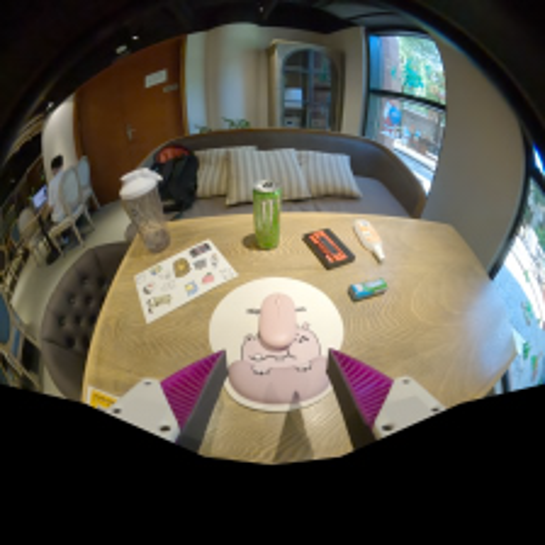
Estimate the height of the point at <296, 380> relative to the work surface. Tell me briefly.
It's 0.8 inches up.
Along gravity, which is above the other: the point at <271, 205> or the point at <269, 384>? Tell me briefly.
The point at <271, 205> is higher.
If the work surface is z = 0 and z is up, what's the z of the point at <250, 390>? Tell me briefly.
It's 0.6 inches up.
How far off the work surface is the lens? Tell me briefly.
It's 12.9 inches up.
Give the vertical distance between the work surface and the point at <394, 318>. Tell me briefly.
Its height is 0.0 inches.
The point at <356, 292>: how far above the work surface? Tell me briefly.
Its height is 0.8 inches.
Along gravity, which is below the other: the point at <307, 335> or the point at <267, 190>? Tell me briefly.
The point at <307, 335> is lower.
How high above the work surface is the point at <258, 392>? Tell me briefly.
It's 0.7 inches up.
